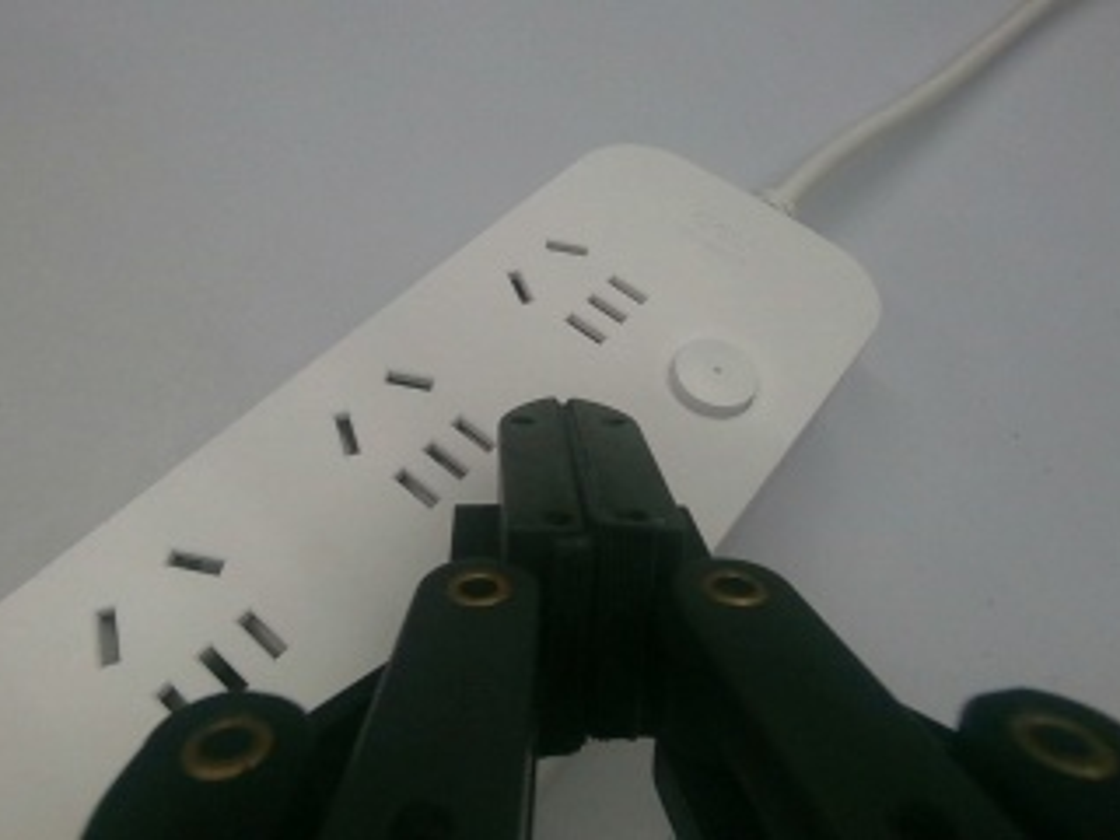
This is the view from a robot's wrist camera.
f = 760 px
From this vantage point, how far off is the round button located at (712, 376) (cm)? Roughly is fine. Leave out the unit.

13

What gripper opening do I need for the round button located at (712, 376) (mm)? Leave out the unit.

14

